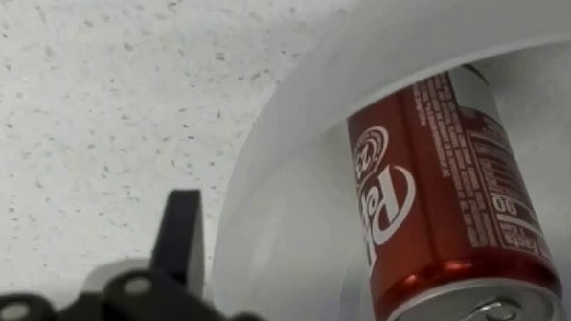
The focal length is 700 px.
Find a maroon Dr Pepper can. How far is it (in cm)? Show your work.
Position in the image: (445, 211)
Edges: (368, 256), (529, 198)
Size in the image = sqrt((529 - 368)^2 + (256 - 198)^2) = 171 px
True size ≈ 5.4 cm
Distance from the camera = focal length * true size / size in the image = 700 * 5.4 / 171 = 22.1 cm
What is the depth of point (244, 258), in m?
0.243
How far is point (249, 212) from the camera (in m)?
0.202
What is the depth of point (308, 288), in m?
0.307
